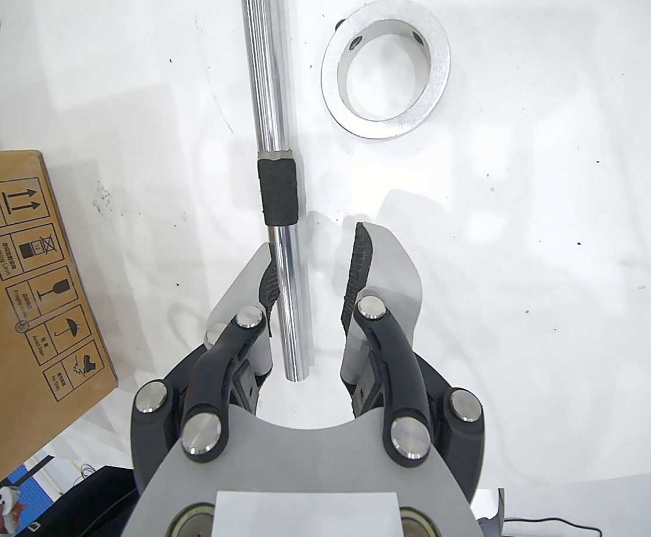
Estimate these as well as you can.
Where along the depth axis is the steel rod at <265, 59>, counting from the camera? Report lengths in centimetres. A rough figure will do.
The camera is 11 centimetres from the steel rod at <265, 59>.
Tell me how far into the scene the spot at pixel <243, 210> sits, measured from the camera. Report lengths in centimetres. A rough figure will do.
16 centimetres.
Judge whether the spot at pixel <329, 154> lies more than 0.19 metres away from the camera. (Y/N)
N
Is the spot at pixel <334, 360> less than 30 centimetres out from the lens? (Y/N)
Y
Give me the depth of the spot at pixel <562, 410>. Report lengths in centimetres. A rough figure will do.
Approximately 15 centimetres.
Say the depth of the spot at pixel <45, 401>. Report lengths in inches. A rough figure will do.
The depth is 9 inches.
